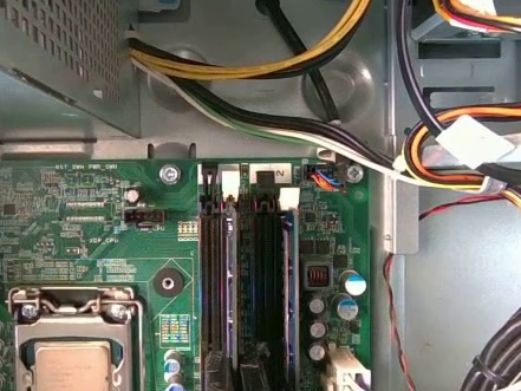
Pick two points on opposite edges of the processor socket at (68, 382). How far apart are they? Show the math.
Real span ≈ 3.0 cm
Edge pixels: (34, 382), (110, 382)
Apparent span = 110 - 34 = 76 px
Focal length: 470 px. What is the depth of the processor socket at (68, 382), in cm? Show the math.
Depth = focal length · real span / apparent span = 470 · 3.0 / 76 = 18.6 cm
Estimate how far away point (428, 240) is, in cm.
19.8
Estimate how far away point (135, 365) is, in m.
0.185
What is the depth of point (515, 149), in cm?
11.1
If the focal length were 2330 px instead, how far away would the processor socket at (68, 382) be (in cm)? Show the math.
Depth = focal length · real span / apparent span = 2330 · 3.0 / 76 = 92.0 cm
